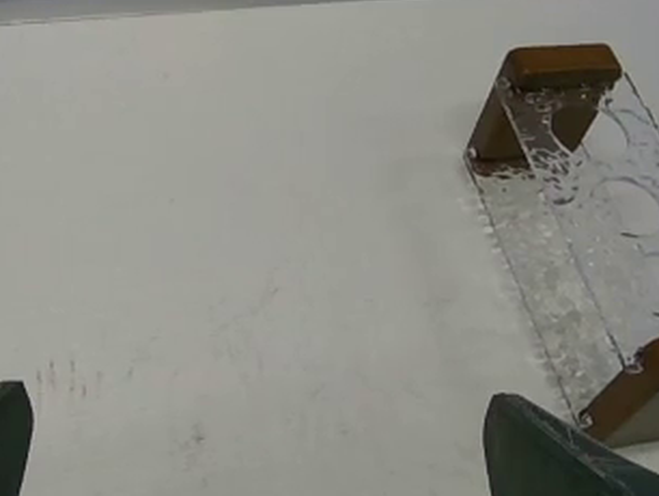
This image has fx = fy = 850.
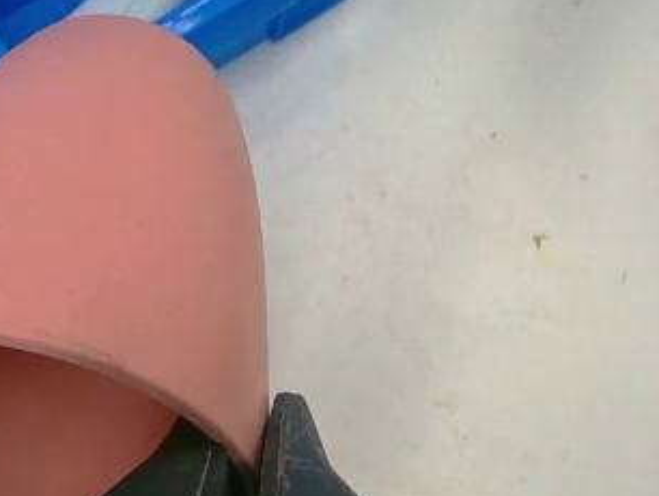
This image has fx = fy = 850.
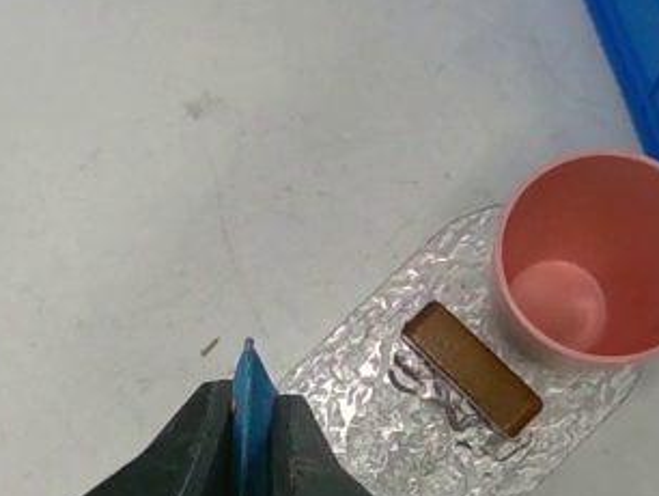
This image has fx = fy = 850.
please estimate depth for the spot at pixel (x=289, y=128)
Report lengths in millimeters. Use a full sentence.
The camera sees the spot at pixel (x=289, y=128) at a depth of 449 mm.

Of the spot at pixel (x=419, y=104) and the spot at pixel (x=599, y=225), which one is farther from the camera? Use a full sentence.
Comparing how far the spot at pixel (x=599, y=225) and the spot at pixel (x=419, y=104) are from the camera, the farther is the spot at pixel (x=419, y=104).

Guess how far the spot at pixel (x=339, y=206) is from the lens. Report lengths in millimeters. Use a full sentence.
The spot at pixel (x=339, y=206) has a depth from the camera of 435 mm.

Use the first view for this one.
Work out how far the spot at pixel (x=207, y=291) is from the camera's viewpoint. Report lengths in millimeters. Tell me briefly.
The depth of the spot at pixel (x=207, y=291) is 419 mm.

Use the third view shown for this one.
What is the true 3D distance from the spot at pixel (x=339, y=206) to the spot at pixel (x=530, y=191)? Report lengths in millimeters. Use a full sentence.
Between the spot at pixel (x=339, y=206) and the spot at pixel (x=530, y=191), the distance is 133 mm.

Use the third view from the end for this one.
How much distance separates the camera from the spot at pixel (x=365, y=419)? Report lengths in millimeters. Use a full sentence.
The spot at pixel (x=365, y=419) appears at a camera distance of 392 mm.

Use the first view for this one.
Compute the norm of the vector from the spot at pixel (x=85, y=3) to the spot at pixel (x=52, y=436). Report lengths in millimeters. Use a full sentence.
The spot at pixel (x=85, y=3) and the spot at pixel (x=52, y=436) sit about 296 mm from each other.

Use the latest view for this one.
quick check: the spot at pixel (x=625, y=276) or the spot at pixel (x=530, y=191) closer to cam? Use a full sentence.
Checking the spot at pixel (x=625, y=276) against the spot at pixel (x=530, y=191), the one with less depth is the spot at pixel (x=530, y=191).

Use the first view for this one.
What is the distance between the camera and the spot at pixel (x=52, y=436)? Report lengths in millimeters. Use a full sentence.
The range from the camera to the spot at pixel (x=52, y=436) is 363 mm.

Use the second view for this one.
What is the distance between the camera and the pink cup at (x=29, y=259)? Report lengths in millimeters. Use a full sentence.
The pink cup at (x=29, y=259) is at a depth of 107 mm.

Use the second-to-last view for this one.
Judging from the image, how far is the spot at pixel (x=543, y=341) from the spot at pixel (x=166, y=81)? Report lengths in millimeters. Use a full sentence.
The Euclidean distance from the spot at pixel (x=543, y=341) to the spot at pixel (x=166, y=81) measures 313 mm.

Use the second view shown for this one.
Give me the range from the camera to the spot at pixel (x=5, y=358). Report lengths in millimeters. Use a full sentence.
Looking through the camera, the spot at pixel (x=5, y=358) is about 171 mm away.

